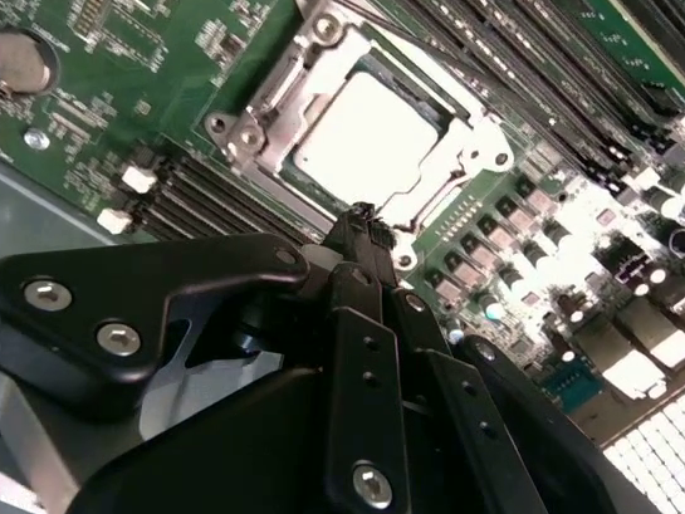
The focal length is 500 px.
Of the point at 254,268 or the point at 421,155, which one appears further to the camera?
the point at 421,155

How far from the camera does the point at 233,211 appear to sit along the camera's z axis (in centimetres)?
19.9

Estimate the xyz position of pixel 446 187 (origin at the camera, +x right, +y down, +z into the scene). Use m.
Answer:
(0.040, -0.027, 0.195)

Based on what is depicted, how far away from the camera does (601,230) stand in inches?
8.38

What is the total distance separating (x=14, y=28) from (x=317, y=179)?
0.380ft

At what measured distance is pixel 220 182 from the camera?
0.193 metres

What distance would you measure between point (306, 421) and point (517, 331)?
180 mm

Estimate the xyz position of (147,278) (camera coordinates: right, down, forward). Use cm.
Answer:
(-3.4, 0.4, 8.5)

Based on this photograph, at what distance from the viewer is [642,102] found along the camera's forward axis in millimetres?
185

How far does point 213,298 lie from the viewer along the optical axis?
3.71 inches

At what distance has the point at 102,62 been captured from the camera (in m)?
0.174

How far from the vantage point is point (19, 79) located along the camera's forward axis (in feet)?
0.555

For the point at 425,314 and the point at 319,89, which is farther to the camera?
the point at 319,89

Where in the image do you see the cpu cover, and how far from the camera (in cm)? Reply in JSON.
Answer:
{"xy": [465, 148], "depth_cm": 18.8}

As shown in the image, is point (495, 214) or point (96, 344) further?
point (495, 214)

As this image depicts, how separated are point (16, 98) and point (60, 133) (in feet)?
0.058

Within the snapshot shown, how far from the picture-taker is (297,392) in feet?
0.270

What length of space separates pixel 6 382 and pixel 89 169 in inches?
5.61

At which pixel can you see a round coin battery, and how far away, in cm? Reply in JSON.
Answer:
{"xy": [18, 57], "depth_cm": 16.6}
